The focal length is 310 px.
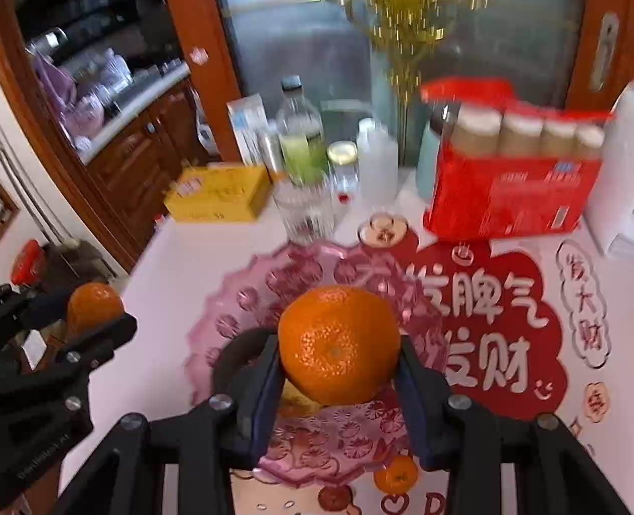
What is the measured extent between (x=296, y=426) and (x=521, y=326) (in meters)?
0.31

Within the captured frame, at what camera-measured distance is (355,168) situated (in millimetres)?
497

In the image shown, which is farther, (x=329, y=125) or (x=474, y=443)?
(x=329, y=125)

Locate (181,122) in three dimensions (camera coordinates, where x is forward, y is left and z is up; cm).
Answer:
(147.7, 76.2, 74.3)

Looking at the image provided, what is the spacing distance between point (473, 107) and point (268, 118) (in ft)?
1.28

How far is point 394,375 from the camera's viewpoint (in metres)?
0.10

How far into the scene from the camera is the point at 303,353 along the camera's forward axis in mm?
97

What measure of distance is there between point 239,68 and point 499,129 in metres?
0.46

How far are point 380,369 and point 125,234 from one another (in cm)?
136.5

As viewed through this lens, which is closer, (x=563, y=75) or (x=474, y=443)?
(x=474, y=443)

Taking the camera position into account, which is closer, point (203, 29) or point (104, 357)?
point (104, 357)

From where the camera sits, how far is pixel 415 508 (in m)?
0.23

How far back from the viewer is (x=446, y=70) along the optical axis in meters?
0.41

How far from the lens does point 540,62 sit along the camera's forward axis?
1.089 feet

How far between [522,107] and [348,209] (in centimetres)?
31.6

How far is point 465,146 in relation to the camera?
12.39 inches

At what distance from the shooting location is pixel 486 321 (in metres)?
0.35

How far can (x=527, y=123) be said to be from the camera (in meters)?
0.29

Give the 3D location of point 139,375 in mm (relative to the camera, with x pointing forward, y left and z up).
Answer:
(374, 263, -169)

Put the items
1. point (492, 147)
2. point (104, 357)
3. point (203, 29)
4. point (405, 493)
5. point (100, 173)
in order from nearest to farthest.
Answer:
point (104, 357) → point (405, 493) → point (492, 147) → point (203, 29) → point (100, 173)

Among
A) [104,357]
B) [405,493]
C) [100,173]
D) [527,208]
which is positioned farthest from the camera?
[100,173]

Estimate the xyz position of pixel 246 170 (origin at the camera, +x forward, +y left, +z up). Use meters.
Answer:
(0.538, 0.129, 0.159)

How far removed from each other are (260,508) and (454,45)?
68.6 centimetres
